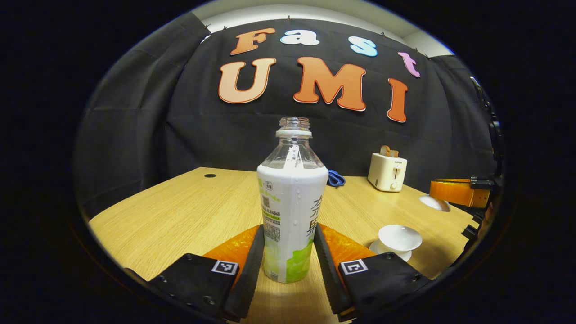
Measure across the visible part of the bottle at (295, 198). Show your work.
Actual size: about 4.5 cm
Edges: (261, 201), (322, 197)
Size in pixels = sqrt((322 - 261)^2 + (201 - 197)^2) = 61 px
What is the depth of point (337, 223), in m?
0.258
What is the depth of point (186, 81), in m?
0.531
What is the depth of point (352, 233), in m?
0.220
